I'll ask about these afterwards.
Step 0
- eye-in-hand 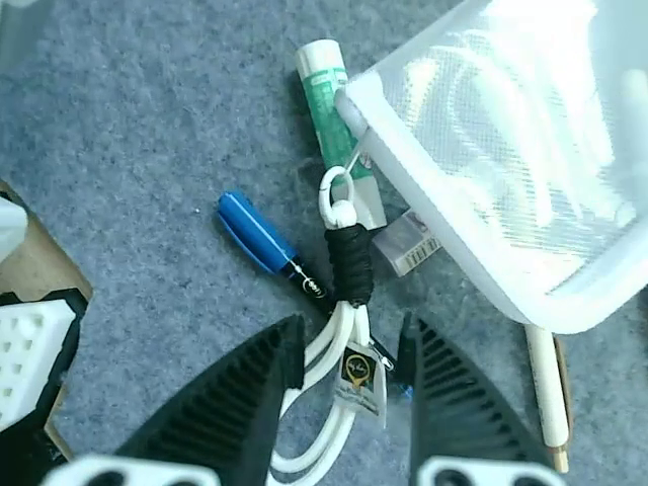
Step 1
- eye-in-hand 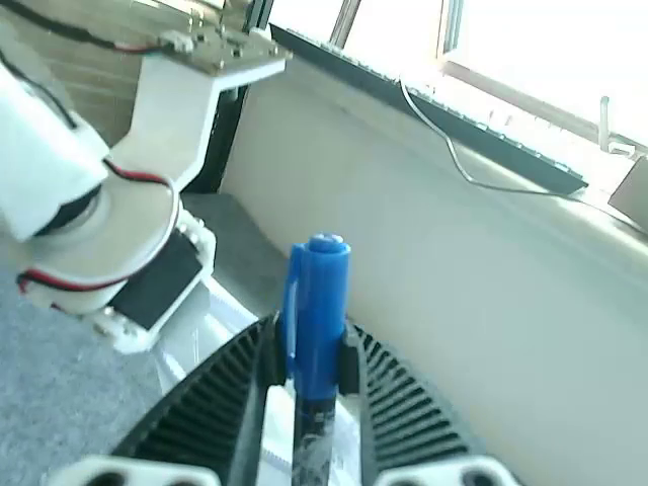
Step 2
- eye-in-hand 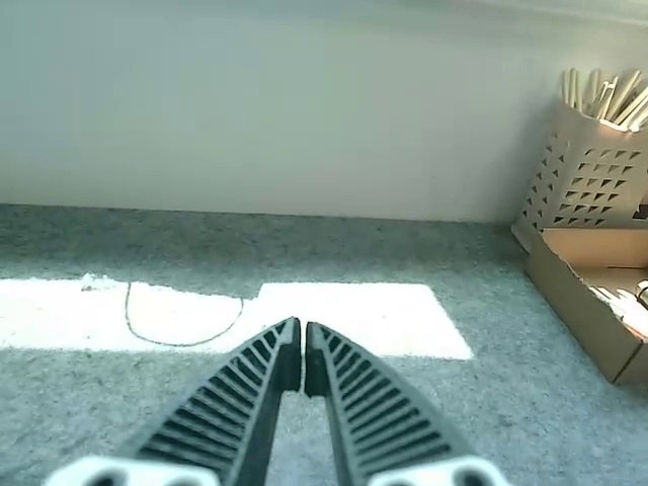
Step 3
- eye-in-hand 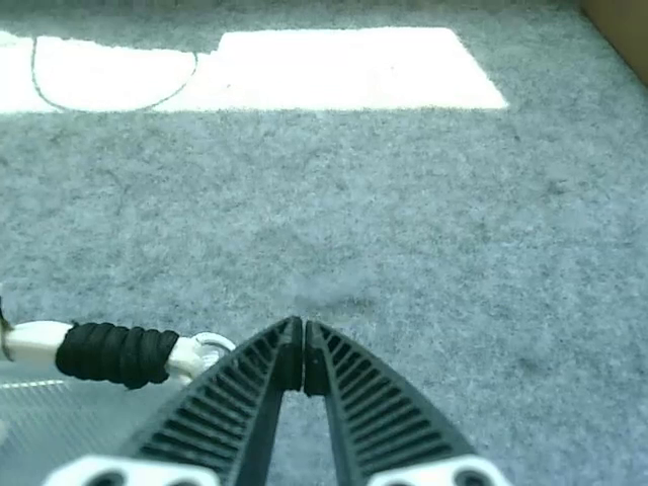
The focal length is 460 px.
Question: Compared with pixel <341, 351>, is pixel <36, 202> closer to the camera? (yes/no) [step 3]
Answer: no

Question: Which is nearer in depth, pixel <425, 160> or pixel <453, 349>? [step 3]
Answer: pixel <453, 349>

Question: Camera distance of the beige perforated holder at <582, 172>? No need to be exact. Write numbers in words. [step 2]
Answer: forty-three centimetres

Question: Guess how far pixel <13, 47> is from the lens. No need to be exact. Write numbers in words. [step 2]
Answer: thirty-eight centimetres

